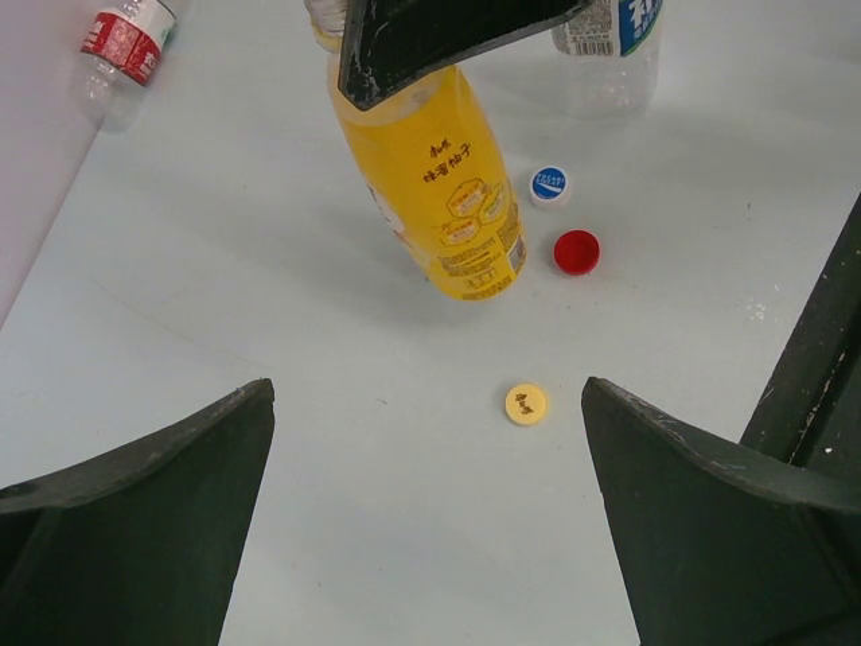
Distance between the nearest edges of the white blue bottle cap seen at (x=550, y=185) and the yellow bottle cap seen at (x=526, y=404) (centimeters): 13.4 cm
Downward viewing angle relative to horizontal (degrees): 68 degrees
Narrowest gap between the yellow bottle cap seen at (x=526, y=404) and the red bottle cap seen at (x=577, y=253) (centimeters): 8.3 cm
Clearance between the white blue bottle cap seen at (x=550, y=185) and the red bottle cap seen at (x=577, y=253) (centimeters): 2.4 cm
